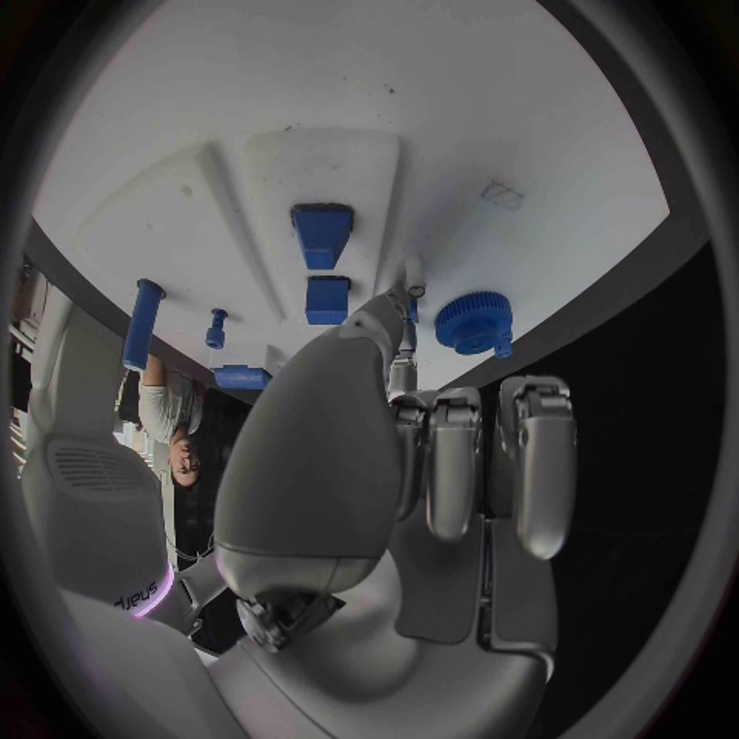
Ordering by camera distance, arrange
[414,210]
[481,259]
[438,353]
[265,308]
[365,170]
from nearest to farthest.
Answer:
[365,170], [414,210], [481,259], [265,308], [438,353]

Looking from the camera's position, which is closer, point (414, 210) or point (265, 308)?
point (414, 210)

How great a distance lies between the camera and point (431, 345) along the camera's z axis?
0.201 metres

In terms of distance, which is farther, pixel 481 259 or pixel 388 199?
pixel 481 259

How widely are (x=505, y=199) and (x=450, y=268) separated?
0.045 m

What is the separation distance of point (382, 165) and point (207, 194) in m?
0.067

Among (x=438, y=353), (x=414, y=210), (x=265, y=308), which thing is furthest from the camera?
(x=438, y=353)

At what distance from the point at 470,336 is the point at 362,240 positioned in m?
0.093

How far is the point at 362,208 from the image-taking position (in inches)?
2.75

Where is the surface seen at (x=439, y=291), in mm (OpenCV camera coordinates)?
(44, -42, 127)

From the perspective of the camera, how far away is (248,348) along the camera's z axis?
0.185 m

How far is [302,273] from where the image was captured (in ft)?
0.325

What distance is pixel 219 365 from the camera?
181 mm

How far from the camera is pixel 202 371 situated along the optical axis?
0.872 ft

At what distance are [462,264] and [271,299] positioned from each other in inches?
4.64

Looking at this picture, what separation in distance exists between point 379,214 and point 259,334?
14.2 cm

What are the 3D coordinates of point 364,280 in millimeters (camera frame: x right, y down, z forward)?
(-4, -39, 107)

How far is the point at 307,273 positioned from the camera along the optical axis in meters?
0.099

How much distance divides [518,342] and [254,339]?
0.920 feet

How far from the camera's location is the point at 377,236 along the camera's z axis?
8.2 cm

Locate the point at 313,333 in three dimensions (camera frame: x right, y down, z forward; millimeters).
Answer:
(-50, -27, 175)

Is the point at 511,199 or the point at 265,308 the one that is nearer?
the point at 511,199

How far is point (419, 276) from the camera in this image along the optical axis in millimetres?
98
